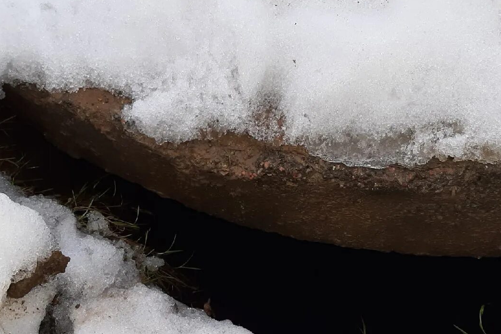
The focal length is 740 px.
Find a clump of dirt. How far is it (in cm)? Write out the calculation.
Position in the image: (39, 274)
Edge pixels: (7, 296), (67, 256)
Apparent span = √((67 - 7)² + (296 - 256)²) = 72 px
Actual span ≈ 6.0 cm
Distance from the camera = focal length × actual span / apparent span = 740 × 6.0 / 72 = 61.7 cm
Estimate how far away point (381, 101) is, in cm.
59.3
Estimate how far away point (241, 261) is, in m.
0.763
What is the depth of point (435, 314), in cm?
74.6
